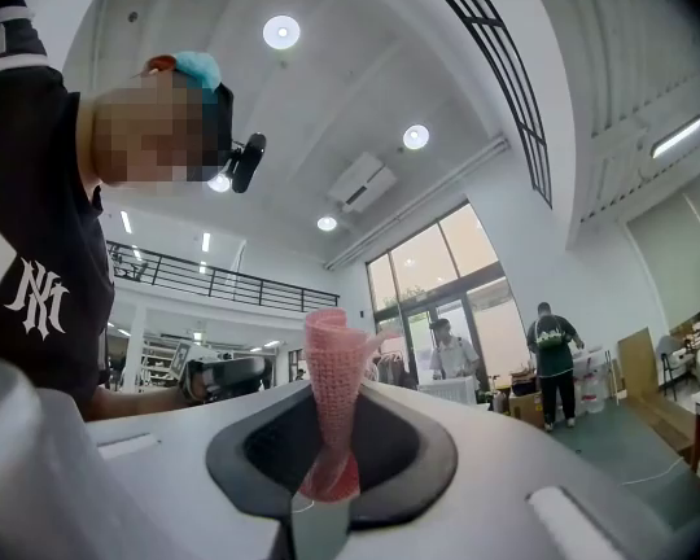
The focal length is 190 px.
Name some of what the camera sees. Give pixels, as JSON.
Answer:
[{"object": "cloth", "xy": [335, 373]}]

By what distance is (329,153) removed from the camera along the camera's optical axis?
437.2cm

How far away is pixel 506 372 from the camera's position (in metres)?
2.843

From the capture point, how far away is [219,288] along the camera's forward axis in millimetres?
4282

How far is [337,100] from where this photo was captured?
3.344 meters

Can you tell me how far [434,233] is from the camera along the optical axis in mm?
4787

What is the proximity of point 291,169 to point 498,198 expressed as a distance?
16.126 feet

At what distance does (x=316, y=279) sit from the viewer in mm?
6251

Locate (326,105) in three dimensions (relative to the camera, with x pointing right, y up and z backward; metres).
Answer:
(-0.466, 3.816, -3.429)

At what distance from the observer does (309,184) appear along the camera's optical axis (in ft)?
16.502

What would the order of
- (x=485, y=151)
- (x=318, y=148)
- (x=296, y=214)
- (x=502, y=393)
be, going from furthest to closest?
(x=296, y=214) → (x=318, y=148) → (x=485, y=151) → (x=502, y=393)

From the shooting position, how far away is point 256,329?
15.535ft

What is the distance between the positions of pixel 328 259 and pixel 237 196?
3470 millimetres

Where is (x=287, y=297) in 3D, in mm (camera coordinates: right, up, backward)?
(-1751, -492, -5279)

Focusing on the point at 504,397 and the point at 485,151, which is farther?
the point at 485,151

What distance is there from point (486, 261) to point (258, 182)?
5.877m

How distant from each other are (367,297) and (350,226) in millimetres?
2236

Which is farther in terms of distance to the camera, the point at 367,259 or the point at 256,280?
the point at 367,259
